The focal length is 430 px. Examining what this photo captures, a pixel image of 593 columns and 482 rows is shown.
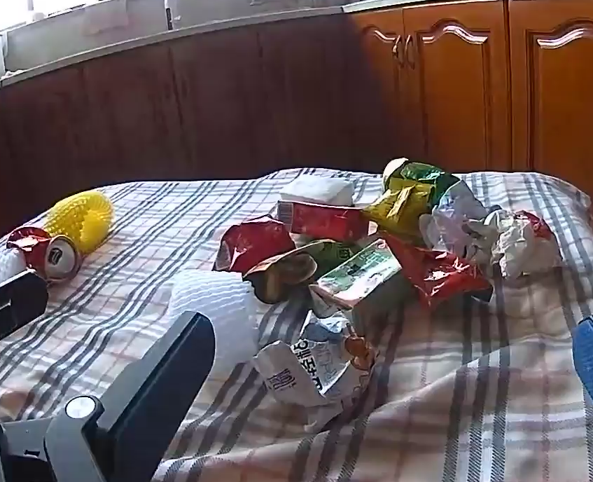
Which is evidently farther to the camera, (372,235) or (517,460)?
(372,235)

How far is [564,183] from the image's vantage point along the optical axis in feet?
1.546

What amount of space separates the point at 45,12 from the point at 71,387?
2234mm

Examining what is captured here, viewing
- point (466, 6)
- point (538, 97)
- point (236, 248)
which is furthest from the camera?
point (466, 6)

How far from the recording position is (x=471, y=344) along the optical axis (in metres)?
0.273

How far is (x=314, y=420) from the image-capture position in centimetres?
23.3

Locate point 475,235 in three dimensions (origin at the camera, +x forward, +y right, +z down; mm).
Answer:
(335, 147, -3)

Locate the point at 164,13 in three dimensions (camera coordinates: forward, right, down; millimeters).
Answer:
(1781, -679, -1030)

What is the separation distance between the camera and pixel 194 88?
1.532 meters

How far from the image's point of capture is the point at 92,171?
1.512m

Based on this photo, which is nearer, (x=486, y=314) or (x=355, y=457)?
(x=355, y=457)

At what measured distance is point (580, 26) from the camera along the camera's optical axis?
64.7cm

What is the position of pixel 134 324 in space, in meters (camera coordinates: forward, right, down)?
(0.365, -0.148, 0.076)

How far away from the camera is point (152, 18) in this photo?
1.780 m

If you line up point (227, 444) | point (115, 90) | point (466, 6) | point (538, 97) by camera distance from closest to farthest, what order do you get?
point (227, 444) → point (538, 97) → point (466, 6) → point (115, 90)

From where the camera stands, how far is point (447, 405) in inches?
8.77

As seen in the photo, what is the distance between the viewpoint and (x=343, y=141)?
1780 millimetres

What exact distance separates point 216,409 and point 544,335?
0.741ft

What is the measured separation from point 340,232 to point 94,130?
4.562 ft

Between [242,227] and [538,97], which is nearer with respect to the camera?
[242,227]

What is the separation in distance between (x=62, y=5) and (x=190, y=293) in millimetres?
2245

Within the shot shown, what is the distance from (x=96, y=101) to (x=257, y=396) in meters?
1.490

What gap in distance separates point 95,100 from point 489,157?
136.3 cm
